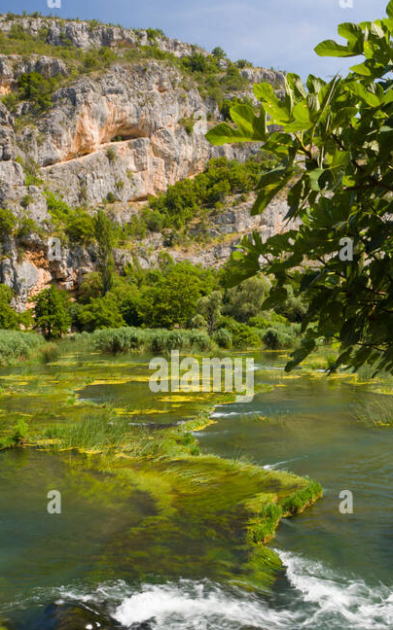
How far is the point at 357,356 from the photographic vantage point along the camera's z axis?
214 cm

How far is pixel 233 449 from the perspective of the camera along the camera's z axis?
1777cm

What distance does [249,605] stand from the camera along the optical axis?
7925 mm

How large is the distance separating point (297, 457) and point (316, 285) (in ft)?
51.0

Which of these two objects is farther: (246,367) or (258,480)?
(246,367)

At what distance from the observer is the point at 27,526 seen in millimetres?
11416

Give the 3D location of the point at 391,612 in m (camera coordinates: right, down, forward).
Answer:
(3.04, 4.61, 7.54)

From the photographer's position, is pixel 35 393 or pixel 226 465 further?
pixel 35 393

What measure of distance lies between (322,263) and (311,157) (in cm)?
36

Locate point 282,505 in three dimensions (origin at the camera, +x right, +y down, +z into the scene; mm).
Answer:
(2036, 4501, 11954)

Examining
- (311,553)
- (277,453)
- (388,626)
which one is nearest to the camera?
(388,626)

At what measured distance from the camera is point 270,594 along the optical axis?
326 inches

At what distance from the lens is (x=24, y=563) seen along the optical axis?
31.4 ft

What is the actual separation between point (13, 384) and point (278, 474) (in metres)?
22.9

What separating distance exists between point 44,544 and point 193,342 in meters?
41.3

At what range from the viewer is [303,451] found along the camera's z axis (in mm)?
17232

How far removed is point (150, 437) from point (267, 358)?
28.2 metres

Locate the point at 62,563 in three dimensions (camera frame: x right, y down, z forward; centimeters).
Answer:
(-257, 477, 956)

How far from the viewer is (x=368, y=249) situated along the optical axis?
6.03ft

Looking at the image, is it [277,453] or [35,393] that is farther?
[35,393]

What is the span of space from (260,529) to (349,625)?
139 inches

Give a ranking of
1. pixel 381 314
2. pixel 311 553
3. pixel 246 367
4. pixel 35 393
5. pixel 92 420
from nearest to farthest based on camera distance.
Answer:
pixel 381 314 < pixel 311 553 < pixel 92 420 < pixel 35 393 < pixel 246 367

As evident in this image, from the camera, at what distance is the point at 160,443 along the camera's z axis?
17726 millimetres
